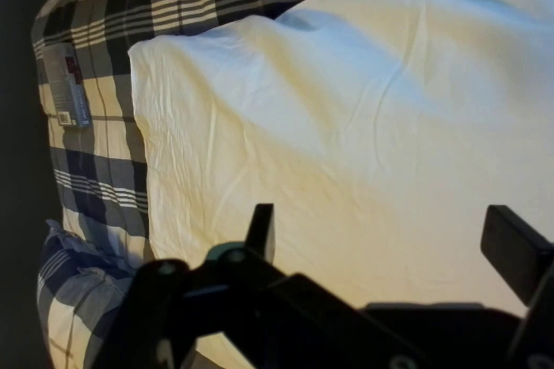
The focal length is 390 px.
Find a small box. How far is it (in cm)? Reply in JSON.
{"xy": [66, 86], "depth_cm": 84.4}
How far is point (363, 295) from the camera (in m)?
0.31
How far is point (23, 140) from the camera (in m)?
1.99
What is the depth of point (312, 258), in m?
0.34
